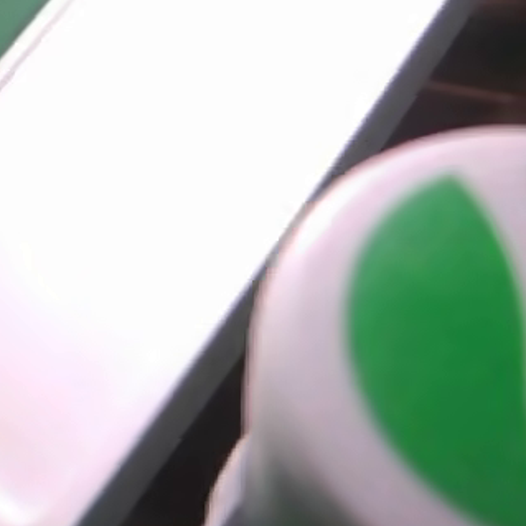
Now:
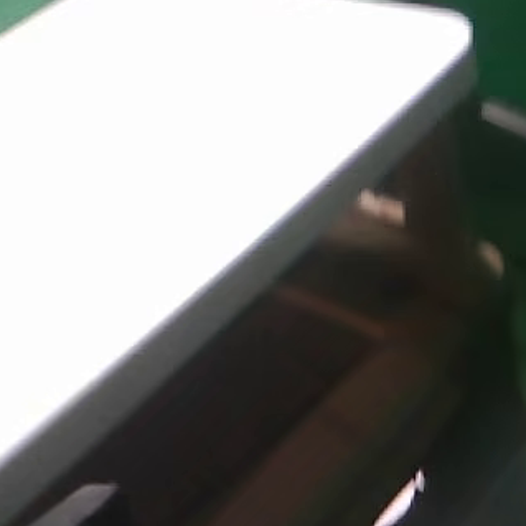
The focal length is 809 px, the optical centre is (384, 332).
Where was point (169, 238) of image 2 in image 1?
[363, 48]
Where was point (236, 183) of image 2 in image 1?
out of view
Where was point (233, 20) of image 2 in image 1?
out of view
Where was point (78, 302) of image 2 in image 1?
[312, 109]
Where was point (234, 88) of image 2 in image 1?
out of view
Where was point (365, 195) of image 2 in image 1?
out of view
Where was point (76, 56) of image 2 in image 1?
out of view
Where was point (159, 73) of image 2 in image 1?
out of view
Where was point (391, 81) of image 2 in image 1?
out of view
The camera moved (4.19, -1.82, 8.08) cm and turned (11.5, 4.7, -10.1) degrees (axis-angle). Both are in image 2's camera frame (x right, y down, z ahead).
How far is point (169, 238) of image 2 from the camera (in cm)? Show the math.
In image 1: (363, 48)
Lens distortion: small
Without the rotation = (363, 48) rotated by (-11.5, -4.7, 10.1) degrees = (333, 214)
Parallax in x = 333 − 169 = 164 px
Pixels from centre = 333 − 384 = -51 px
Depth = (focal length × move right − pixels from centre × move ahead) ÷ parallax = (809 × 4.19 − (-51) × 8.08) ÷ 164 = (3389.71 − (-412.08)) ÷ 164 = 3801.79 ÷ 164 = 23.2 cm
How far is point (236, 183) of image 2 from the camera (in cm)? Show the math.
In image 1: out of view, so can't triangulate
Depth ≈ 24.6 cm
